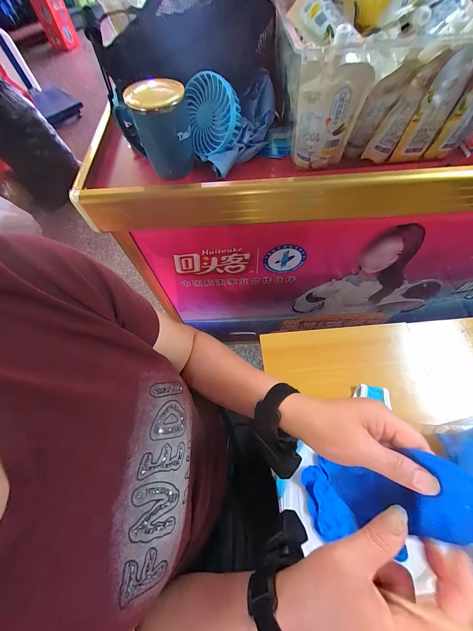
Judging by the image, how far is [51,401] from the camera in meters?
0.183

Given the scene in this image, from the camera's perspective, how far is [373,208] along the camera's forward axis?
0.382m

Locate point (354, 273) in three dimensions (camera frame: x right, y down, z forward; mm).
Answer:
(278, -99, 557)

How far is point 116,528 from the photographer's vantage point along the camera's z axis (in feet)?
0.673

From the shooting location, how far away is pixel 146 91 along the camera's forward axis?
0.306 m

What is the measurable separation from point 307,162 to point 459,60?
7.31 inches

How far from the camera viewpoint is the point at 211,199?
359 mm

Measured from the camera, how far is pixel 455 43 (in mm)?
260

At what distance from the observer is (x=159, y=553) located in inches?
8.83

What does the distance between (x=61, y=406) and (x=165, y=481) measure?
5.26 inches

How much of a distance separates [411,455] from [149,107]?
47.9 cm

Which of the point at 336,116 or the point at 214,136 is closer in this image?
the point at 336,116

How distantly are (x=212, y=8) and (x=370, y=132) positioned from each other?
321 millimetres

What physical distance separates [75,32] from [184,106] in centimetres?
237.6

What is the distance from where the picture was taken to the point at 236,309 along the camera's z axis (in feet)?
2.326

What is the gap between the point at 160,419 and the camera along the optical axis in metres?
0.257

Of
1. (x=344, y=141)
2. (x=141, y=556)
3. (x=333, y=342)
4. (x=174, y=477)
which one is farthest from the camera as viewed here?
(x=333, y=342)

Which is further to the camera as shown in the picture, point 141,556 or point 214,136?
point 214,136

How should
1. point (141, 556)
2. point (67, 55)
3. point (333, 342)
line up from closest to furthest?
point (141, 556) < point (333, 342) < point (67, 55)

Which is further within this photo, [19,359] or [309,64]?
[309,64]

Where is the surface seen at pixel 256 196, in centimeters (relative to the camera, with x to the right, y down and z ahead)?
(3.0, -18.0, 35.7)

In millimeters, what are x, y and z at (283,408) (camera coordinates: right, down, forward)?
(53, 103, 265)

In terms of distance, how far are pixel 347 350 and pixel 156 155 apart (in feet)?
1.601
